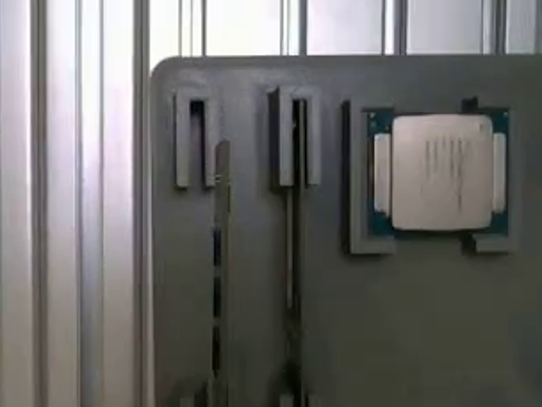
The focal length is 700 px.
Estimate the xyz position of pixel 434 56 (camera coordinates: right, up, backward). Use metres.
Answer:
(0.061, 0.056, -0.284)

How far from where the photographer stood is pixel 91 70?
0.27 m

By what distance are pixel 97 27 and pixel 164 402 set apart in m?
0.15

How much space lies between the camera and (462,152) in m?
0.27

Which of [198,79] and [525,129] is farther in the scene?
[525,129]

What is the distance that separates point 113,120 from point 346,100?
0.294ft

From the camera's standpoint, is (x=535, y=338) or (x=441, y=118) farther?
(x=535, y=338)

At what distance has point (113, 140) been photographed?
0.27m

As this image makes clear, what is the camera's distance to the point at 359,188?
10.50 inches

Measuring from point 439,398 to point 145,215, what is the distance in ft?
0.45

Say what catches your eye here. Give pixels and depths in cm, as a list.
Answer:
- processor chip (439, 174): 26.9 cm
- grey holder (398, 370): 28.2 cm
- ram (221, 265): 27.0 cm

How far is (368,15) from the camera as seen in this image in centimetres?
28.6

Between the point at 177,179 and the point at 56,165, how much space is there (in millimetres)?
56

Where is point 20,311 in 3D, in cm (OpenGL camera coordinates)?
(-9.9, -4.3, -26.6)

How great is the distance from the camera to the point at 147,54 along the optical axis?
273mm

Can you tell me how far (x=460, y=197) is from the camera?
27.1cm

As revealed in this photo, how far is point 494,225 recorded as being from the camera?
0.28 m
